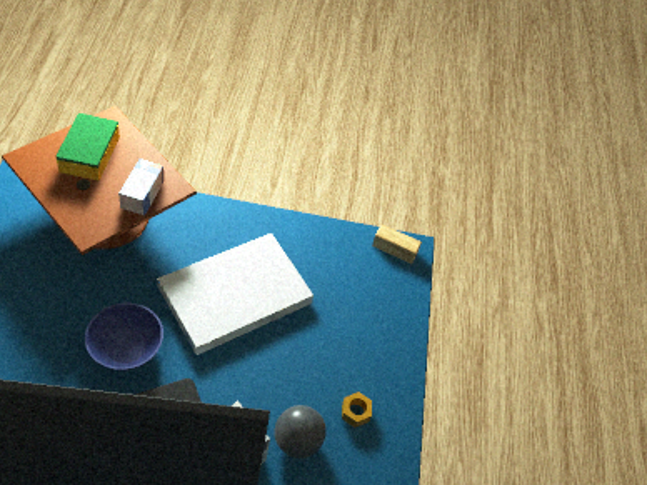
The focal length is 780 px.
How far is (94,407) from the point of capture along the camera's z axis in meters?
0.557

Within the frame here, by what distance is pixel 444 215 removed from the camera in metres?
2.107

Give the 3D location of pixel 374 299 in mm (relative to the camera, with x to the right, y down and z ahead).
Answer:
(78, 86, 1181)

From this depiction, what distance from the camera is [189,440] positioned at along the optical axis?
0.595 meters

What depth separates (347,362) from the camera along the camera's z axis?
1.111 metres

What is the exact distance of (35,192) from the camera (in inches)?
43.12

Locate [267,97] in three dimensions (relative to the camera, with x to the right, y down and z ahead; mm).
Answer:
(-164, -427, 2289)

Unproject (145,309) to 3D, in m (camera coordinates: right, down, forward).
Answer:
(-0.246, 0.092, 1.083)

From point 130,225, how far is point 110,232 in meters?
0.028

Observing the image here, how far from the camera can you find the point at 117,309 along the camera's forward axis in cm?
108.4

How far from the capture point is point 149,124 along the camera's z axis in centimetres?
216.5

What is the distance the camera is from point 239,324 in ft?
3.608

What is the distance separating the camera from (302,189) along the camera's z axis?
6.884ft

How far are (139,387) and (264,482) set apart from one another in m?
0.212
